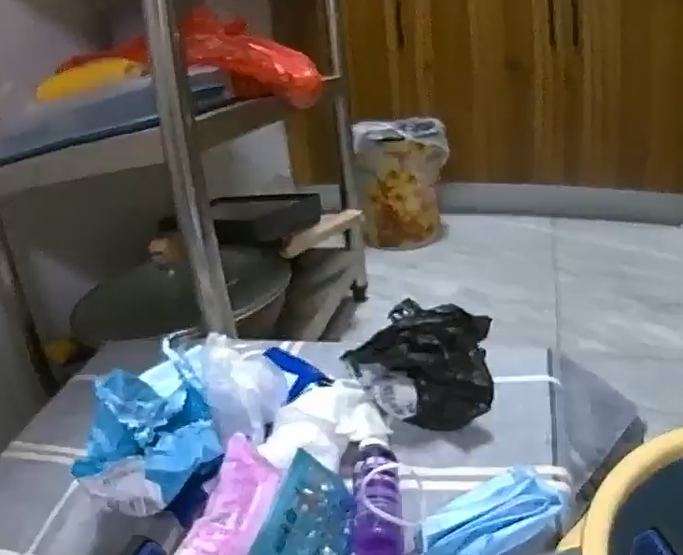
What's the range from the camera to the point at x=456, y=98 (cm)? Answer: ~150.6 centimetres
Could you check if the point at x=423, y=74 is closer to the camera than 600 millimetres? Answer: no
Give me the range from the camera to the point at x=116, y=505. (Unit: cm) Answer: ~32.4 centimetres
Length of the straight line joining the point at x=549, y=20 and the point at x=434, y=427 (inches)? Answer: ~50.9 inches
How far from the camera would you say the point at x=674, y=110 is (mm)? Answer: ~1317 millimetres
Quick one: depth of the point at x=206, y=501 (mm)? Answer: ~330 millimetres
